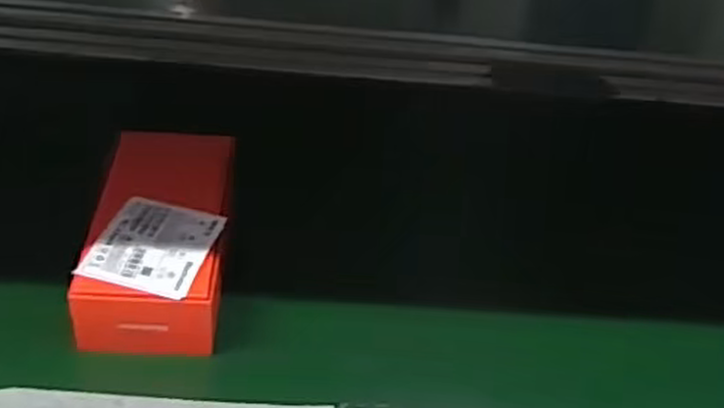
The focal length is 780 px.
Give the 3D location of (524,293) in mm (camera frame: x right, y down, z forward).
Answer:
(194, 107, 933)

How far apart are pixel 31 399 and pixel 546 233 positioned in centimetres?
60.5

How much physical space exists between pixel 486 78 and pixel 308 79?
20.3cm

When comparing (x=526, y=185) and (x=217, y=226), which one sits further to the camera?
(x=526, y=185)

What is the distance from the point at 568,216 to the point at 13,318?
599 mm

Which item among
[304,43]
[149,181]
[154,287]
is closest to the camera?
[154,287]

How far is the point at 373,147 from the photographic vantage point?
92.7 cm

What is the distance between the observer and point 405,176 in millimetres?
936

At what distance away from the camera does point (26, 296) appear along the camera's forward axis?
72.2 cm

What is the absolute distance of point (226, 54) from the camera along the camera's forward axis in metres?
0.874

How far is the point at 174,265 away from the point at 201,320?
0.041 m

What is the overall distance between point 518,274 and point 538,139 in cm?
16.3

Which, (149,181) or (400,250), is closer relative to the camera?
(149,181)

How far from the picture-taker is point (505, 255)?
0.935m

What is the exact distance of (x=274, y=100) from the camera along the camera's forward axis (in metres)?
0.887

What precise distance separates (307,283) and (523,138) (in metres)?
0.308

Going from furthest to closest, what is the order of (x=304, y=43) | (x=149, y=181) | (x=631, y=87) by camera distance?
1. (x=304, y=43)
2. (x=631, y=87)
3. (x=149, y=181)

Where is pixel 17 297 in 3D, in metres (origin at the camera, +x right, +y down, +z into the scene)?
(-0.314, 0.085, 0.713)

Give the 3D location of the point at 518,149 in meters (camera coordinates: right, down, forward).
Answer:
(0.182, -0.063, 0.907)

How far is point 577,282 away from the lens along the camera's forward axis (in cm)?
92.2

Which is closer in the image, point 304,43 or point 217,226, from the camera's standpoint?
point 217,226

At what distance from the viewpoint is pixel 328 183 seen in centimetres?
93.0

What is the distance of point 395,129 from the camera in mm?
923
